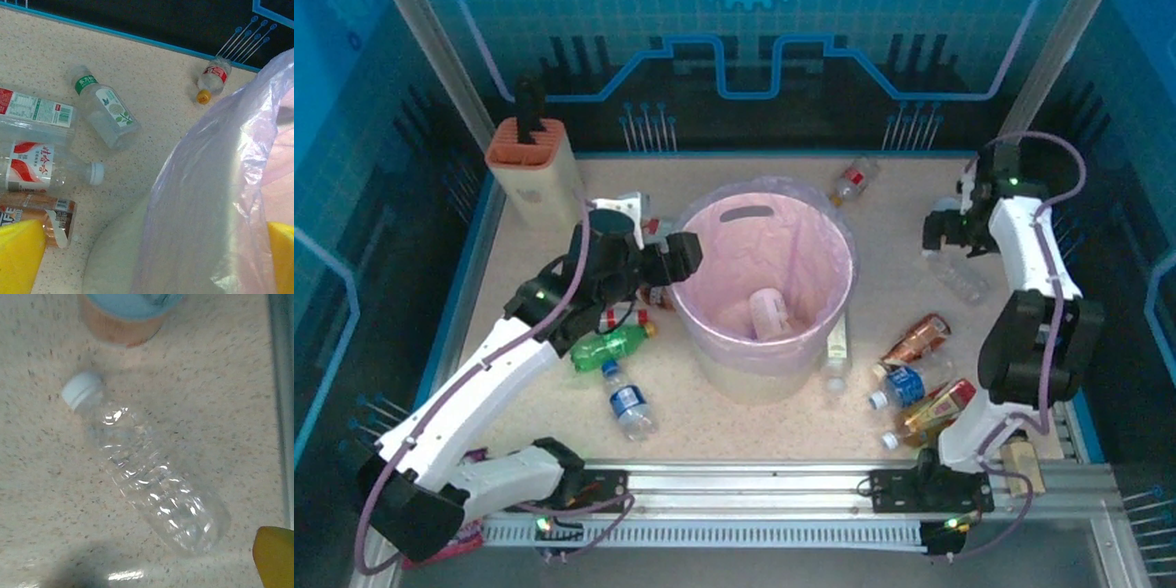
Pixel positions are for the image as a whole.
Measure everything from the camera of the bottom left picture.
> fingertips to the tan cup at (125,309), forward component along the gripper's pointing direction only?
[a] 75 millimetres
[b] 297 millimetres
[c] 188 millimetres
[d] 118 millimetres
[d] 118 millimetres
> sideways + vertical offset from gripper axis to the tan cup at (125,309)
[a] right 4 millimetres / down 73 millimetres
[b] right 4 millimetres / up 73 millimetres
[b] right 4 millimetres / up 73 millimetres
